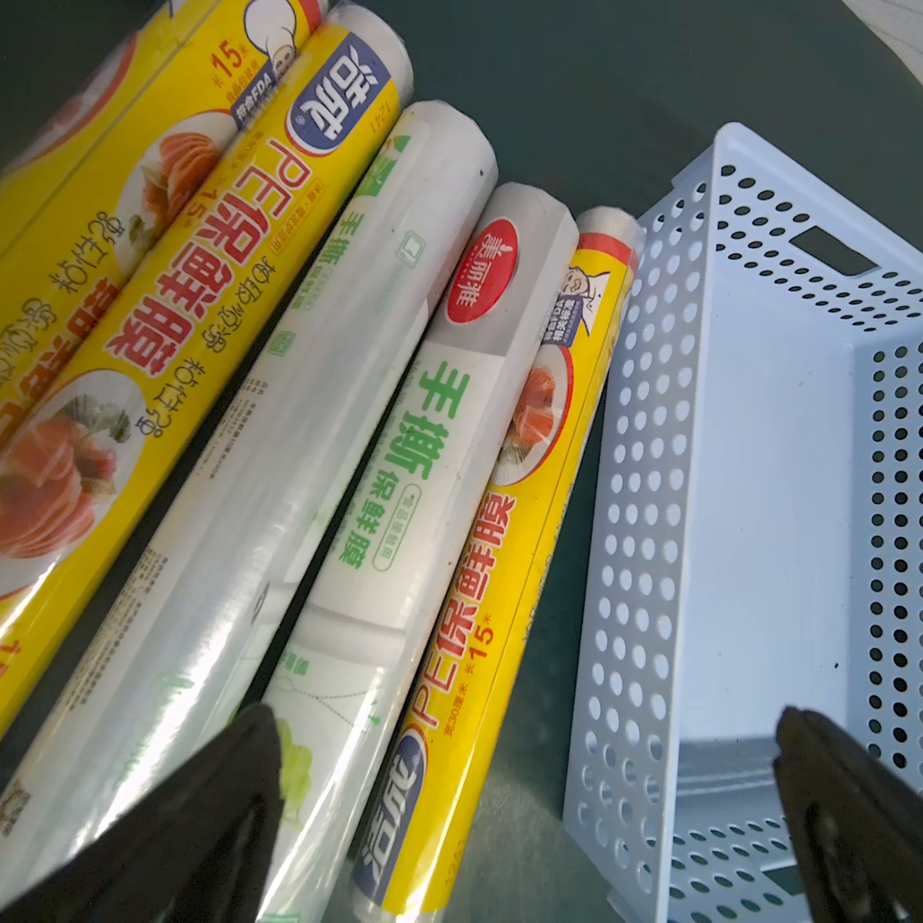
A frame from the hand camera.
Does a leftward nudge carry the slim white cylindrical plastic-wrap roll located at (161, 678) away from the centre or toward the centre of the image? -> away from the centre
Using clock directions with 12 straight ahead, is the slim white cylindrical plastic-wrap roll nearer 9 o'clock or 3 o'clock for someone behind the camera facing the same way? -> 9 o'clock
Before grasping, the arm should get the basket located at (787, 552) into the image centre. Should the camera yaw right or left? -> right
